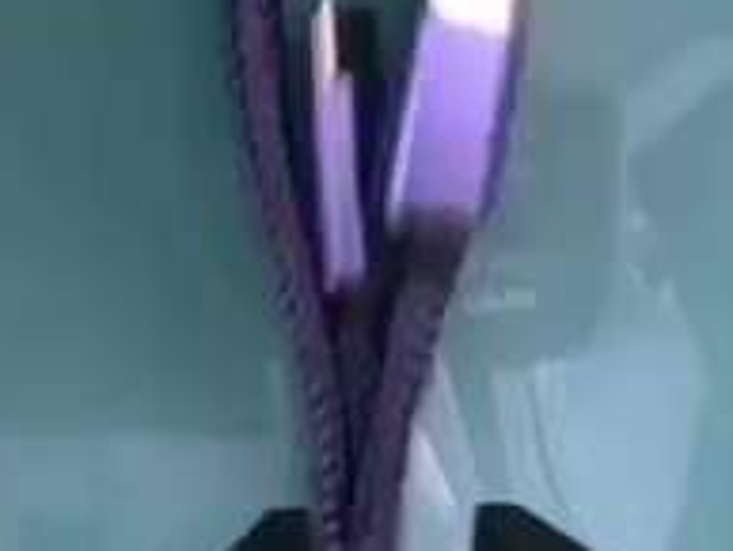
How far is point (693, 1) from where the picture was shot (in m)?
0.122

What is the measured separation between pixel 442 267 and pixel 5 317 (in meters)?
0.042

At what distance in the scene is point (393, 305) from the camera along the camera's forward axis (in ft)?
0.368

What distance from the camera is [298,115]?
4.36 inches

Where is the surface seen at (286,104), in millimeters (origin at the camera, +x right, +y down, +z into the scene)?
(-7, -15, 110)

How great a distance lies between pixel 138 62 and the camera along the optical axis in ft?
0.366

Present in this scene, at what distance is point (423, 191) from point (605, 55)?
2.5 centimetres

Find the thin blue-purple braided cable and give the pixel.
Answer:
[453, 119]

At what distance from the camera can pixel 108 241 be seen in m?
0.115

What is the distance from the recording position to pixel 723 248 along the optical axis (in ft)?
0.426

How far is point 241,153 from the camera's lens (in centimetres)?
11.4

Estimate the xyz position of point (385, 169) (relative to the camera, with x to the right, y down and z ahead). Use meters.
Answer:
(0.001, -0.009, 0.110)

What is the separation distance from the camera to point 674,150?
126 mm

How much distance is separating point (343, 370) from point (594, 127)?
3.5cm
